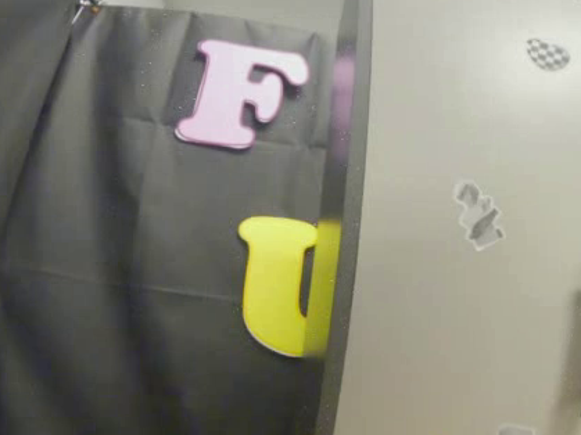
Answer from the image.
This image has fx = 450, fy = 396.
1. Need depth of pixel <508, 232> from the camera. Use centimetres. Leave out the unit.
38.3
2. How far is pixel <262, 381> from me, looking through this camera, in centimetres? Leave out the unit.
90.5
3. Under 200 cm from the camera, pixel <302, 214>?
yes
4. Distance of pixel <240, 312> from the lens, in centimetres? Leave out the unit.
93.8
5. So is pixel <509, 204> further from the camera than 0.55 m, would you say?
no
